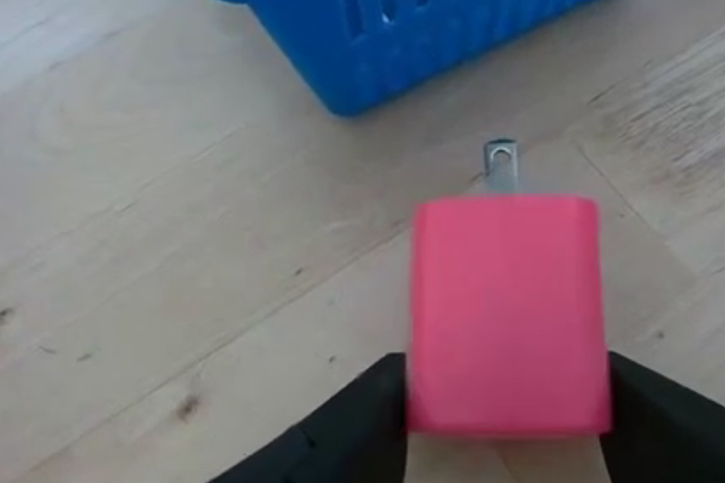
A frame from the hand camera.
- Starting at the middle of the photo, does the path to the metal prong head away from or towards the left border? Format: JSON
- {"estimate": "away from"}
- Should the camera swing right or left to carry the pink plug block @ (508,351) away from the centre of the view? Format: JSON
- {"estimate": "left"}
- Lowering the maximum range of a depth filter until one of the pink plug block @ (508,351) or the metal prong is dropped, which goes first? Format: JSON
- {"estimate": "the metal prong"}
- A curtain is raised over the photo from its bottom edge. Which of the metal prong or the pink plug block @ (508,351) gets covered first? Format: JSON
- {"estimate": "the pink plug block"}
